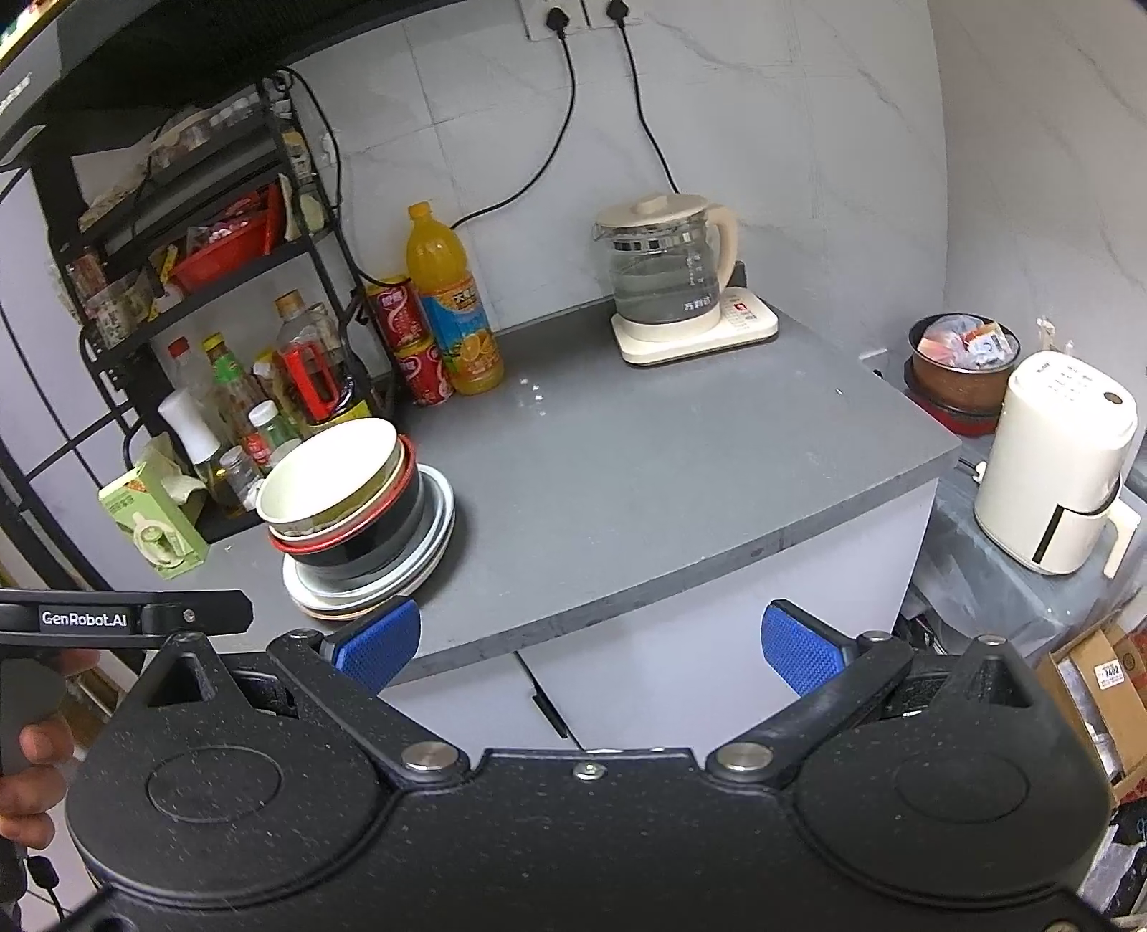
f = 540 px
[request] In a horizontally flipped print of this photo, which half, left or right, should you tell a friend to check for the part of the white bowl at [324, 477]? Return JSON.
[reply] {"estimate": "right"}
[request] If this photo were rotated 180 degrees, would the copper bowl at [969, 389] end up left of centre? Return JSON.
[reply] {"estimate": "yes"}
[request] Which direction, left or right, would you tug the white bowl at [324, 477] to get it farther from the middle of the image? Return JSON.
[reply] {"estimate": "left"}
